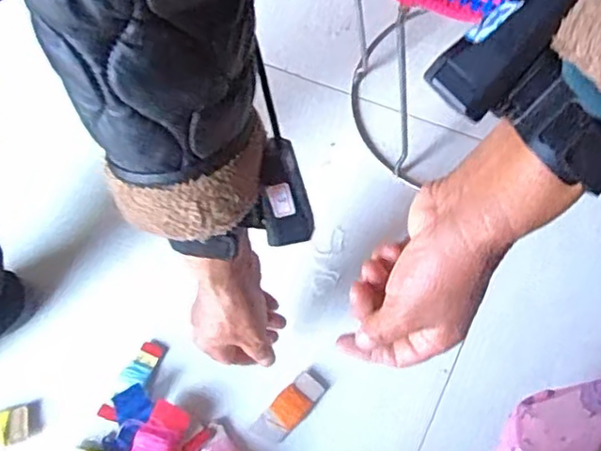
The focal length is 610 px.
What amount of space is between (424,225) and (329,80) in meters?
0.49

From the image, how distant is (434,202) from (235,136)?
12.0cm

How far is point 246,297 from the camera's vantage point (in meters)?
0.47

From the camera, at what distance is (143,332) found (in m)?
0.64

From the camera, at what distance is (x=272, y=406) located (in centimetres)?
58.1

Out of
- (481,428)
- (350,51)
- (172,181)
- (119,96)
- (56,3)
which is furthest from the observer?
(350,51)

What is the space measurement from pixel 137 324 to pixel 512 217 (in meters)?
0.47

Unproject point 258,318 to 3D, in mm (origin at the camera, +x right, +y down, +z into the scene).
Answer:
(-30, 73, 485)

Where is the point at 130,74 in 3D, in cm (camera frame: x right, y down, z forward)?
(-7.6, -6.9, 29.6)

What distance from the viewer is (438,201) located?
0.30 meters

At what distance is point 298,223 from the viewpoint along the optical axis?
0.42 m

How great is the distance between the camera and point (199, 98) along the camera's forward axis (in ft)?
1.04

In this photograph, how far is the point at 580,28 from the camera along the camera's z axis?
0.24m

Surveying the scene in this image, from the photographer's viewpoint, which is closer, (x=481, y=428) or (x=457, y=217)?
(x=457, y=217)

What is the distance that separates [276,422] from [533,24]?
0.43 m

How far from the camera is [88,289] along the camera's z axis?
26.59 inches

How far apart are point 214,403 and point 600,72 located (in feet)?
1.58

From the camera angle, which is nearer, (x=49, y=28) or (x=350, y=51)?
(x=49, y=28)

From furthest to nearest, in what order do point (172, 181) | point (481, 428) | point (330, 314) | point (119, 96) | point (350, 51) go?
1. point (350, 51)
2. point (330, 314)
3. point (481, 428)
4. point (172, 181)
5. point (119, 96)

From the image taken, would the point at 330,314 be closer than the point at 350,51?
Yes

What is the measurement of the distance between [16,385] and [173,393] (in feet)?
0.51

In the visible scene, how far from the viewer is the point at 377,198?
0.66 metres

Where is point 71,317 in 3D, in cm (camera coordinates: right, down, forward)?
(-23.0, 9.5, 66.5)
